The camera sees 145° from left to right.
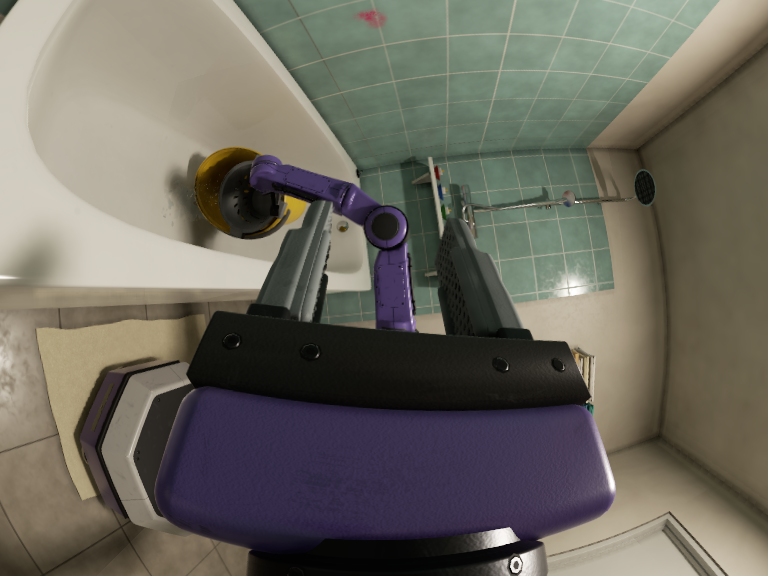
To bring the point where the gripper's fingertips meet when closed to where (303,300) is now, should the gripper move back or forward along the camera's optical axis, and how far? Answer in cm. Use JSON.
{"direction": "back", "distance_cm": 6.4}

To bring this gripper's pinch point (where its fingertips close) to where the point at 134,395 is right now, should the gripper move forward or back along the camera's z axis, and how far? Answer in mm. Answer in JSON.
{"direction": "forward", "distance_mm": 362}

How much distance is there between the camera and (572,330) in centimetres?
151.1

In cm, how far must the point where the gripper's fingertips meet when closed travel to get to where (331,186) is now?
53.2

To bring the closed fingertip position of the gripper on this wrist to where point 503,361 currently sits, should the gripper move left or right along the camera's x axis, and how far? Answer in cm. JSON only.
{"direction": "right", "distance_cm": 2.7}

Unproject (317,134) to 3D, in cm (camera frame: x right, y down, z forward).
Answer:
(-27.5, -63.4, 112.8)

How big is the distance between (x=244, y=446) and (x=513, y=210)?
176.2 cm

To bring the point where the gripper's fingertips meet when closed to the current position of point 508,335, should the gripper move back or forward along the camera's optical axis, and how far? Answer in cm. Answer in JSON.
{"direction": "back", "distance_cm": 6.6}

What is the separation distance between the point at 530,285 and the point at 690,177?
1.20 m

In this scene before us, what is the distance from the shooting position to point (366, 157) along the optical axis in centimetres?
156.0

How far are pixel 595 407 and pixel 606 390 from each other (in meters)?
0.13

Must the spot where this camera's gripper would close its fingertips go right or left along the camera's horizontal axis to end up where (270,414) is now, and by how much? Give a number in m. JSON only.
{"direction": "left", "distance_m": 0.022}

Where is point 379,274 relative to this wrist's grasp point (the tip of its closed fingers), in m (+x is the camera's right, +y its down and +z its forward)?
(-0.011, 0.000, 0.469)

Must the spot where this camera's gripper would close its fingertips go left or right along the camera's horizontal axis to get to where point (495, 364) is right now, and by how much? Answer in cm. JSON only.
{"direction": "right", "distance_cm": 2.4}

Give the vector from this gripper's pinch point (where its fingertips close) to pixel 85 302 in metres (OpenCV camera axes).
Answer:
(-0.643, 0.059, 0.278)

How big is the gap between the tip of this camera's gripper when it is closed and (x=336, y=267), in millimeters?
1417

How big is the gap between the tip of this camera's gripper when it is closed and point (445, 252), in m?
0.03

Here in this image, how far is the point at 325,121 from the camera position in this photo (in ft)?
3.76

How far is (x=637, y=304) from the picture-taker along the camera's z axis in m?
1.43

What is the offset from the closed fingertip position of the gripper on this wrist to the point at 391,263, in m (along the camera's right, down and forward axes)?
(0.014, -0.022, 0.465)
